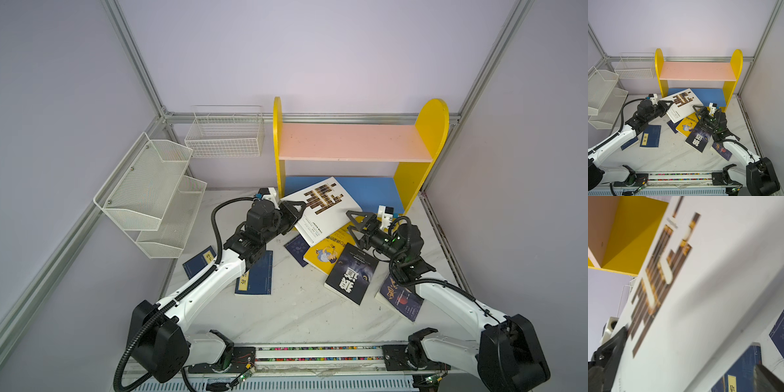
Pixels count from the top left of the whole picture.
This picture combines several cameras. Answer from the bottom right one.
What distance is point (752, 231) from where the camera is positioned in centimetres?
8.0

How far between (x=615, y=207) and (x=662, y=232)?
0.753 ft

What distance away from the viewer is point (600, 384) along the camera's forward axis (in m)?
0.09

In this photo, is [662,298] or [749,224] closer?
[749,224]

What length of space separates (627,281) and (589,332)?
27.5 cm

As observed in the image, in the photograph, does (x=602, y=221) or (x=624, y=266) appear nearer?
(x=602, y=221)

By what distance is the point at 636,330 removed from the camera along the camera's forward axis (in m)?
0.19

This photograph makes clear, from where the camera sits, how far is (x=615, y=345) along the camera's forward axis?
242 millimetres

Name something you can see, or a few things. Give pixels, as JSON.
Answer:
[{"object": "large white book", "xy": [709, 293]}]

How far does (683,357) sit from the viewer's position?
0.11 meters

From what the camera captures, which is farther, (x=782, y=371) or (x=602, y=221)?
(x=782, y=371)

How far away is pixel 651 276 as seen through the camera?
189mm

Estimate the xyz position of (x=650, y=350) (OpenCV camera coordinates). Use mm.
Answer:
(-34, 49, 150)

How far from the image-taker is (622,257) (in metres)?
0.33

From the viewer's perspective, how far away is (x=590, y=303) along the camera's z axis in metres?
0.72

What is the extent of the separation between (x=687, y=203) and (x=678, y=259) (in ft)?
0.19

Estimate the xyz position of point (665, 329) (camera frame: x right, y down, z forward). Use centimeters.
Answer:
(-1.8, 2.7, 13.5)

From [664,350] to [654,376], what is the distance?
0.02 meters
